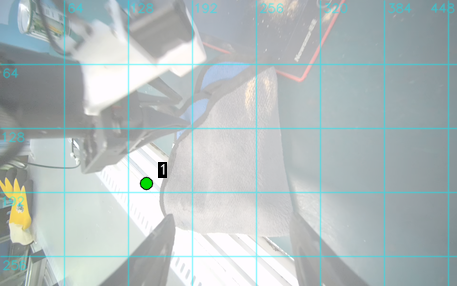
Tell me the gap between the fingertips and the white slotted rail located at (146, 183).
22.6 centimetres

